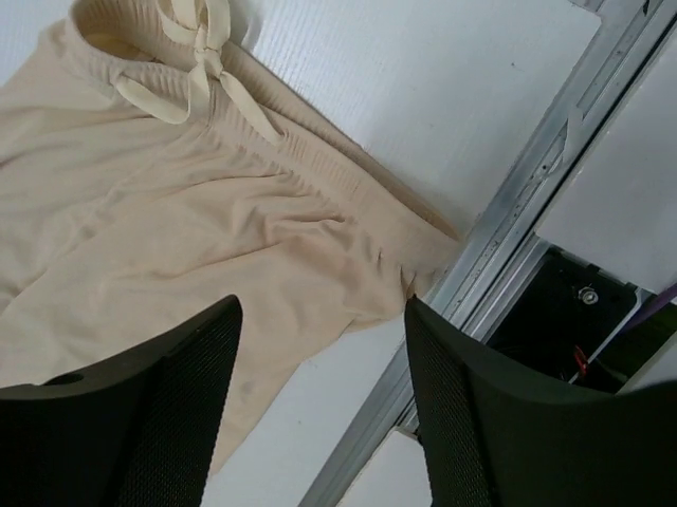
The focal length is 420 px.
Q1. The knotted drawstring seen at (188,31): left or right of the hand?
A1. left

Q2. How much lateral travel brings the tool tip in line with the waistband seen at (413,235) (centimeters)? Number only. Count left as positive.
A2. -5.7

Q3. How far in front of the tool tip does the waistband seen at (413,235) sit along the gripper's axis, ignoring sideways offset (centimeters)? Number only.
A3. 11.6

